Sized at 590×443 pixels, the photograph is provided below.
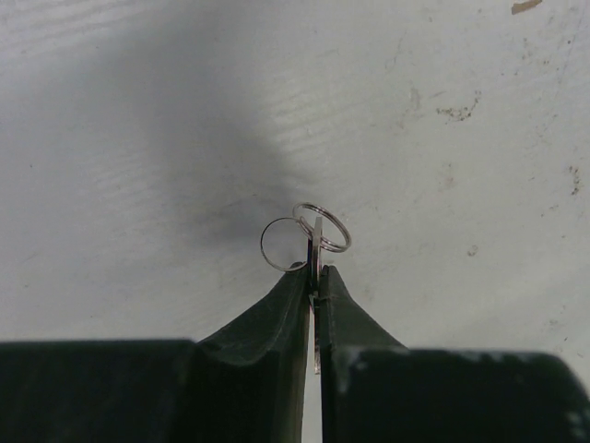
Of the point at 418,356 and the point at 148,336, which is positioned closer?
the point at 418,356

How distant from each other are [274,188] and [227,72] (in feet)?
0.147

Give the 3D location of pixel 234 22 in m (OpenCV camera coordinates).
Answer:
(-0.018, -0.060, 0.122)

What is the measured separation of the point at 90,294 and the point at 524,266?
212mm

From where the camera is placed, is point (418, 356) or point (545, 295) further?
point (545, 295)

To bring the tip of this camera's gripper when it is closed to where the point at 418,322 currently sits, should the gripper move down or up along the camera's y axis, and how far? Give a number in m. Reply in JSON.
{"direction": "down", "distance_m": 0.037}

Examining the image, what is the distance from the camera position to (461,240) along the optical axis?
0.190 meters

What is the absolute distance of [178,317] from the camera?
17.5cm

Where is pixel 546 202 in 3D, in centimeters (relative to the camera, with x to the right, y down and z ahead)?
(12.7, -1.0, 19.0)

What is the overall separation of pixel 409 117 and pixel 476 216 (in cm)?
6.6

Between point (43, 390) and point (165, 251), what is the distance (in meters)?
0.128

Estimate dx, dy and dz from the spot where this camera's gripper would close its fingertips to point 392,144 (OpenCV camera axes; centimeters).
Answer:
(3.0, -4.9, 0.6)

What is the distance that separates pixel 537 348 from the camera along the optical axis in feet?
0.854

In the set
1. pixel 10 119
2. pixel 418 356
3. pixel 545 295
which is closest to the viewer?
pixel 418 356

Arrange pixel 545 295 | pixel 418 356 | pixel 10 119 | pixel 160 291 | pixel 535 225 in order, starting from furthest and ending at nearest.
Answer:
pixel 545 295, pixel 535 225, pixel 160 291, pixel 10 119, pixel 418 356

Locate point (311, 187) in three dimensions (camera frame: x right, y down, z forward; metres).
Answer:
(0.007, -0.013, 0.157)

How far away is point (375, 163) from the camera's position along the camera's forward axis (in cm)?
15.7

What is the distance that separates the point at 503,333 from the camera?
0.240 meters

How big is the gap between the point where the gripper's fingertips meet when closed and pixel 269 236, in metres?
0.027

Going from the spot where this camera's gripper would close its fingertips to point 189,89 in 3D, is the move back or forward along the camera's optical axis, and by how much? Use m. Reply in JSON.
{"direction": "back", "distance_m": 0.020}

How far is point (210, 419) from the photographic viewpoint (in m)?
0.039

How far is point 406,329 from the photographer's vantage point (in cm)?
21.5

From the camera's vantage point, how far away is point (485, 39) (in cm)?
14.0

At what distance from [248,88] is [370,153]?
0.052 m

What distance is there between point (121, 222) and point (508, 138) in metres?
0.159

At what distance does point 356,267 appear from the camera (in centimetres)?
18.3

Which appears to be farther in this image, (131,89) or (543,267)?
(543,267)
